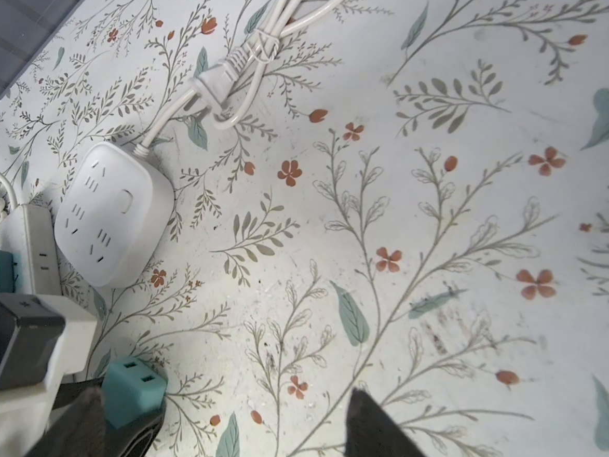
Q1. I'm checking: pixel column 558, row 82 further than 40 centimetres from the camera? True or false?
A1. false

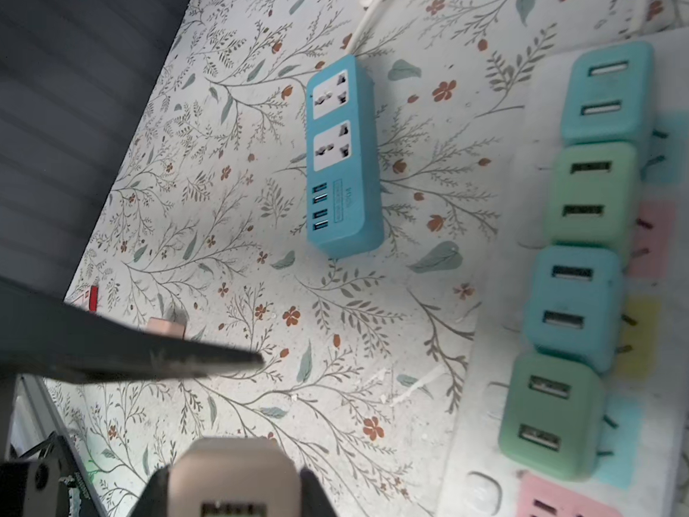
Q2. I'm checking: pixel column 624, row 359 further than 30 centimetres from the camera? True or false?
A2. false

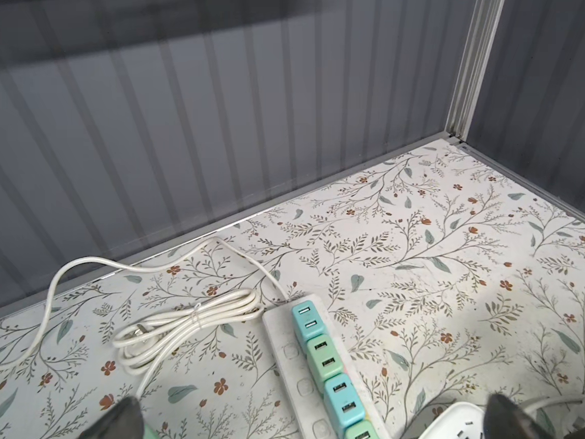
Q3. I'm checking: pixel column 331, row 369 further than 42 centimetres from the camera? True or false?
A3. false

